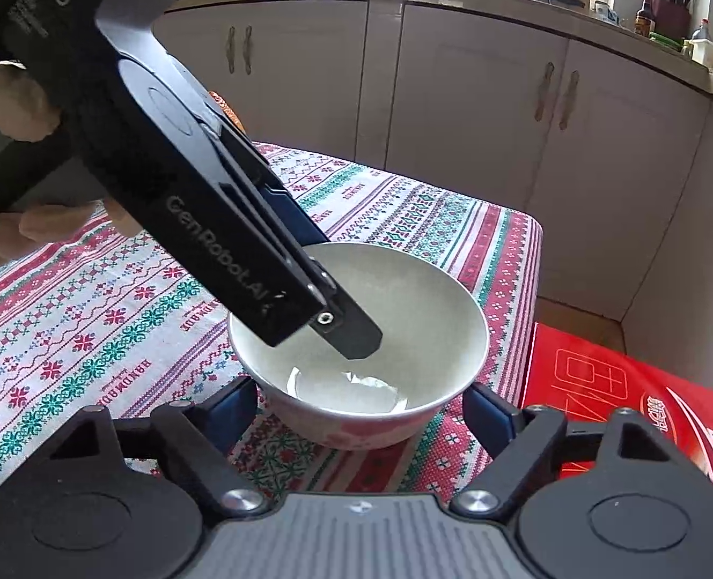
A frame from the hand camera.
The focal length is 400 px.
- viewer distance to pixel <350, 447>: 134 mm
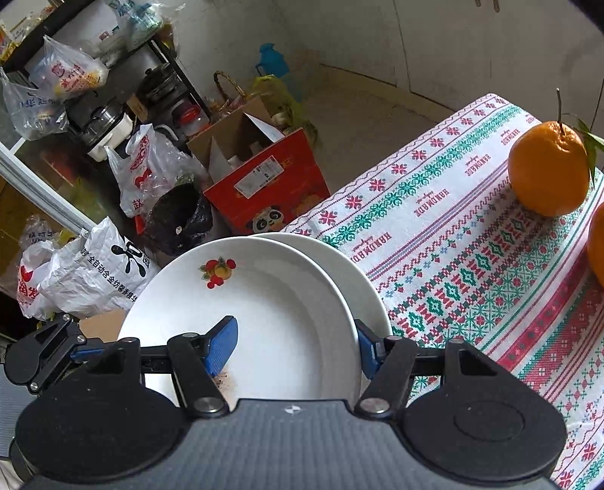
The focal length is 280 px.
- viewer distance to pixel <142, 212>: 1062 mm
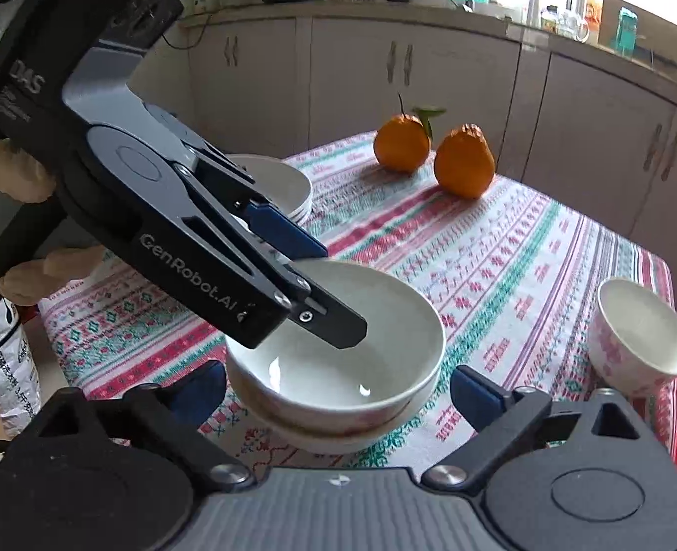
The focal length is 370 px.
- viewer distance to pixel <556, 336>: 273 mm
